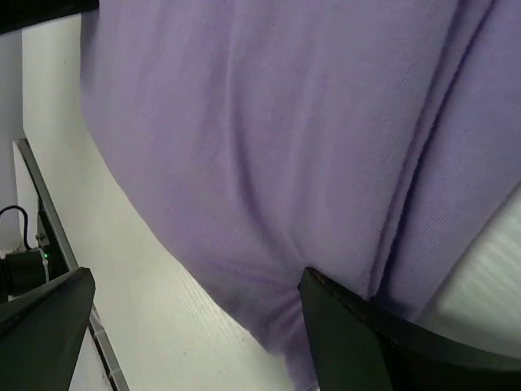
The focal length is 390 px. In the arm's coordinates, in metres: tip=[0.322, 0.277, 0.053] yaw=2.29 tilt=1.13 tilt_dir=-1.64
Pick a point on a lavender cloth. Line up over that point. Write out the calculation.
Lavender cloth: pixel (268, 122)
Going straight down, the gripper lands at: (242, 268)
Error right in the image ≈ 0.013 m
Error up in the image ≈ 0.057 m
Image right, in the arm's axes = (cos(yaw), sin(yaw)) = (cos(2.29), sin(2.29)) = (-0.659, 0.752)
Image up, in the arm's axes = (-sin(yaw), cos(yaw)) = (-0.752, -0.659)
Move = error right · image right + error up · image up = 0.013 · (-0.659, 0.752) + 0.057 · (-0.752, -0.659) = (-0.051, -0.028) m
Target = tip + move = (0.322, 0.277) + (-0.051, -0.028) = (0.271, 0.249) m
Length of the move = √((-0.051)² + (-0.028)²) = 0.058 m
Lined up to begin with (within 0.02 m)? 0.058 ≥ 0.02, so no
